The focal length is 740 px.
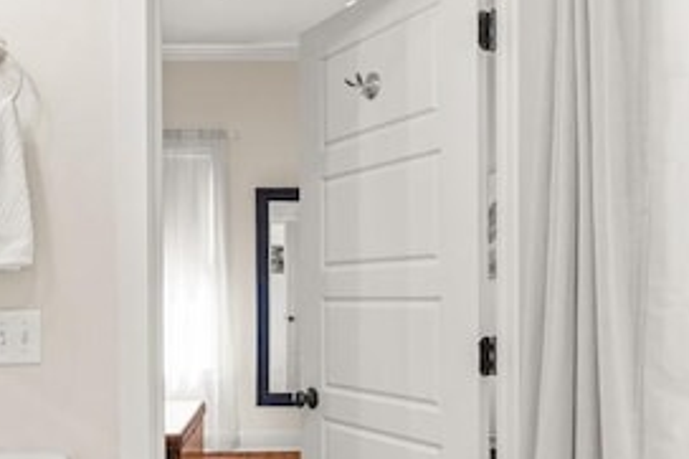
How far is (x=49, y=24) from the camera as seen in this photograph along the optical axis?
1.67 m

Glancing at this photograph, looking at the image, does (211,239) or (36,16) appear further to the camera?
(211,239)

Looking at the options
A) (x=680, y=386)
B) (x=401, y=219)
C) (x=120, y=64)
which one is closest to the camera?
(x=680, y=386)

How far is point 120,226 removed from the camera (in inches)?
63.9

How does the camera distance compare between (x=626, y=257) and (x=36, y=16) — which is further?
(x=36, y=16)

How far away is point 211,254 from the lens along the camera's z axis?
17.5ft

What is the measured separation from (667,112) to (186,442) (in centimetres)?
304

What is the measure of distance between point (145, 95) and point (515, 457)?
117 cm

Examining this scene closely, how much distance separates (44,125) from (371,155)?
0.89 metres

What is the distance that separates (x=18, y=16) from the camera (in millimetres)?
1670

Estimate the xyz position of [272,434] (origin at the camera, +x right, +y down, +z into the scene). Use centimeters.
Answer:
(-56, 156, 542)

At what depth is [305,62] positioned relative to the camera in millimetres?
2440

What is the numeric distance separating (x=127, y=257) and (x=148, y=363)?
9.6 inches

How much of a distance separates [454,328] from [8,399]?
1065mm

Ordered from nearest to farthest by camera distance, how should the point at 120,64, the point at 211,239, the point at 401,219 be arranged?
the point at 120,64
the point at 401,219
the point at 211,239

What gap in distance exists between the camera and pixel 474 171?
71.0 inches

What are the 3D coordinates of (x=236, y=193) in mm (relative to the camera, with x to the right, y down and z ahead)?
(-817, -248, 5464)

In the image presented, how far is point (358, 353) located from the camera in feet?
6.90

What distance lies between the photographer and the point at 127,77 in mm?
1645

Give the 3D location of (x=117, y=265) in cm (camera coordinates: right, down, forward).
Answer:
(-52, 8, 163)

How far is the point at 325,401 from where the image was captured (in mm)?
2224

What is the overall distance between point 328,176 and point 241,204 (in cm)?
327

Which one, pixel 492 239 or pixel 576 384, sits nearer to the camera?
pixel 576 384
